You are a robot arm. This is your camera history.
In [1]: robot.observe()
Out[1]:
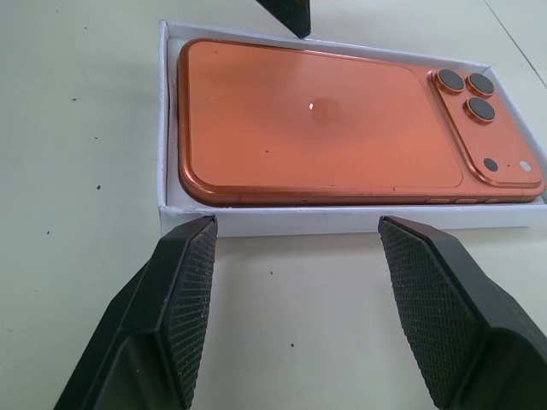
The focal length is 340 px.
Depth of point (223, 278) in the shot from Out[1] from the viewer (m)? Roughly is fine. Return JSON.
{"value_m": 0.12}
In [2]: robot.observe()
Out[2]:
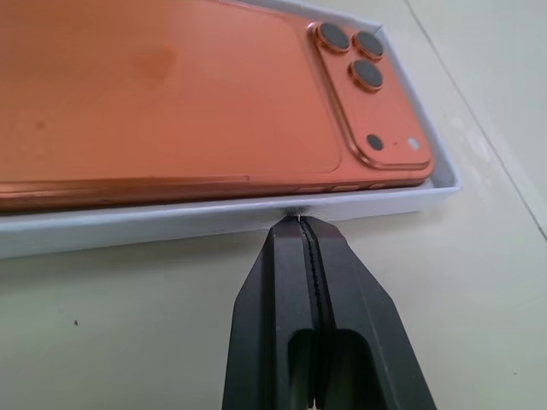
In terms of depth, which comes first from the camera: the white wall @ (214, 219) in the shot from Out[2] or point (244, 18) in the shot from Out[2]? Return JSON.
{"value": "white wall @ (214, 219) in the shot from Out[2]"}
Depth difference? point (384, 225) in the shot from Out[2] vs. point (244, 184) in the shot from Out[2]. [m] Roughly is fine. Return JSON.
{"value_m": 0.05}
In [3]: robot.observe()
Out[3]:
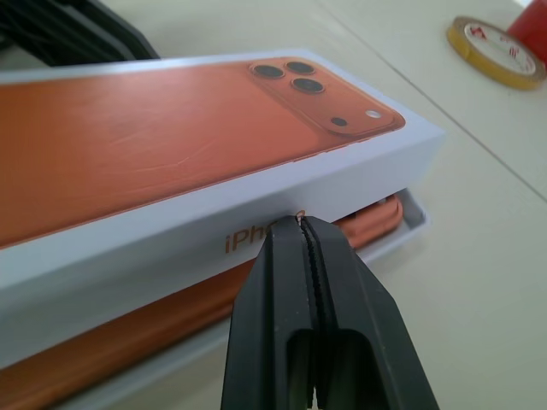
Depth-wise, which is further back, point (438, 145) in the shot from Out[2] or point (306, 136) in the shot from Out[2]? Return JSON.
{"value": "point (438, 145) in the shot from Out[2]"}
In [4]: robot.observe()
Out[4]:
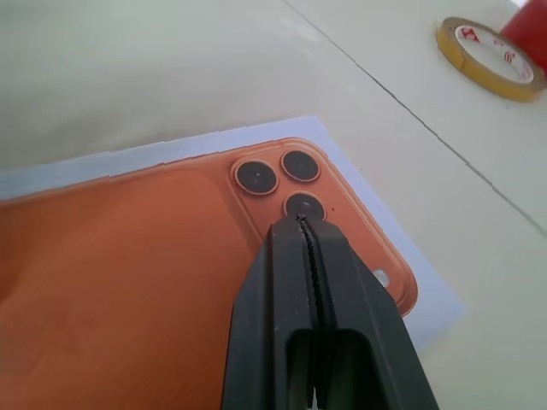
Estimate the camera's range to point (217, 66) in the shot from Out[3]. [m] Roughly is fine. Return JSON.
{"value_m": 0.15}
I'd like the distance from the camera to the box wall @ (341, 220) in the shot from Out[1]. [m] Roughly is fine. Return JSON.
{"value_m": 0.12}
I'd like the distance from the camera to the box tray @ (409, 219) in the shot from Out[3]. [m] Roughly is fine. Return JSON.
{"value_m": 0.16}
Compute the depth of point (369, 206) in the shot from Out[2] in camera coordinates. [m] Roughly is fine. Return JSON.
{"value_m": 0.12}
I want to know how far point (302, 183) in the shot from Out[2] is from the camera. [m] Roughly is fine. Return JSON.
{"value_m": 0.10}
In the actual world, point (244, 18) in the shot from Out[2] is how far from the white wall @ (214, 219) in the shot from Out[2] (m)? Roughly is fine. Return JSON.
{"value_m": 0.08}
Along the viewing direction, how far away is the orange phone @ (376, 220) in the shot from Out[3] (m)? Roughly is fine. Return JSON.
{"value_m": 0.14}
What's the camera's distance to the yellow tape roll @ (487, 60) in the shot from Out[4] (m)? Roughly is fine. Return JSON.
{"value_m": 0.31}
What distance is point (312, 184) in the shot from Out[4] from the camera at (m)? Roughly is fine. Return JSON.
{"value_m": 0.13}
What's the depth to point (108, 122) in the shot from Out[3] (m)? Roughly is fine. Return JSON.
{"value_m": 0.10}
